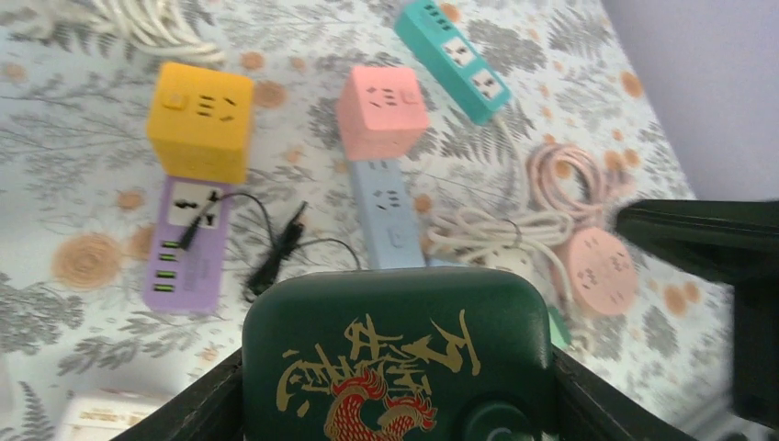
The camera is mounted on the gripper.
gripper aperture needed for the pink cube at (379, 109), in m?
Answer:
Roughly 0.079 meters
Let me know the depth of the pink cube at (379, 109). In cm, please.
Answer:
Roughly 32.3 centimeters
